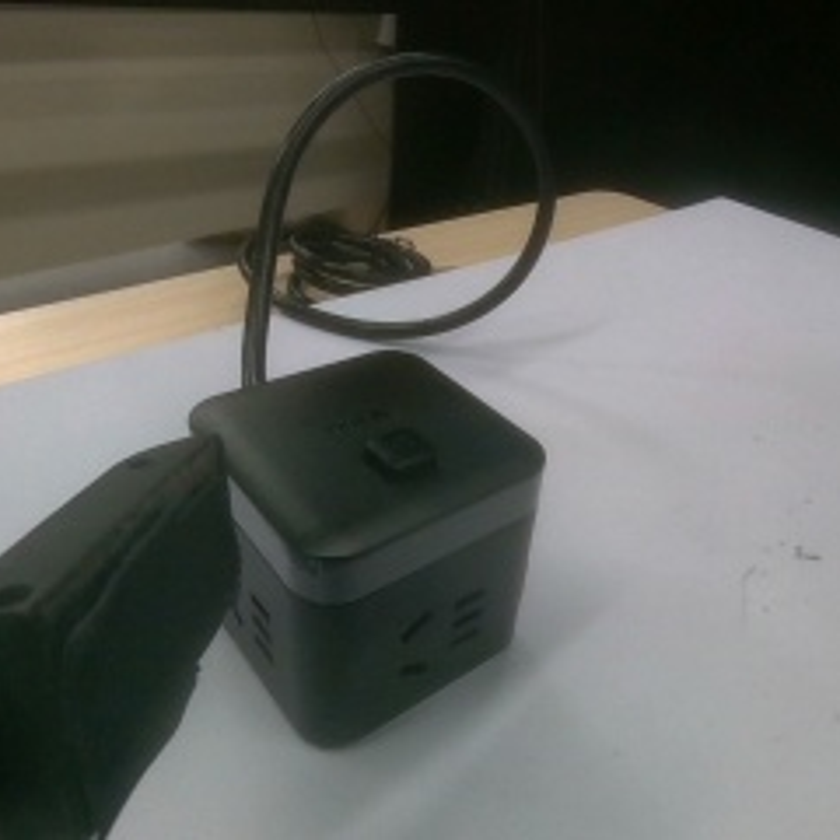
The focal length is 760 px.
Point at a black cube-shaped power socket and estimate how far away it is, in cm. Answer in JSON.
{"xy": [386, 474], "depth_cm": 14.9}
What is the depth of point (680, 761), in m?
0.168
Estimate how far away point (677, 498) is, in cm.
24.8
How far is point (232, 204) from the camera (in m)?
1.557
